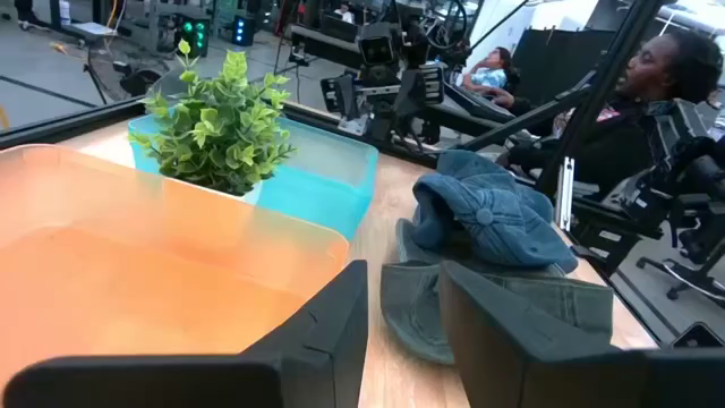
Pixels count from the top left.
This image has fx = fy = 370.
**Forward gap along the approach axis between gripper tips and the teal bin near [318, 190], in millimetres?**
The teal bin near [318, 190] is 240 millimetres ahead.

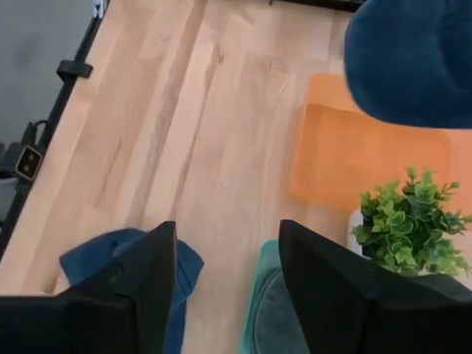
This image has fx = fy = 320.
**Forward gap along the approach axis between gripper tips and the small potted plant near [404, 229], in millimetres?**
The small potted plant near [404, 229] is 190 millimetres ahead.

